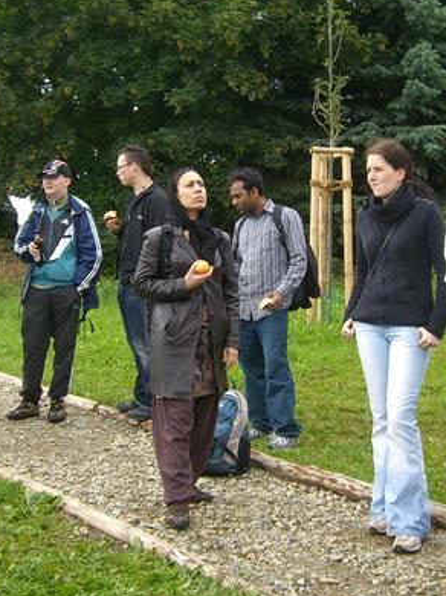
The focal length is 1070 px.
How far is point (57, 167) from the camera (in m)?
7.18
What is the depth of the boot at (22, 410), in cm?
745.5
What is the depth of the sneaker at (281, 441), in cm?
650.0
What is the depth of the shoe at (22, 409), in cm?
745.5
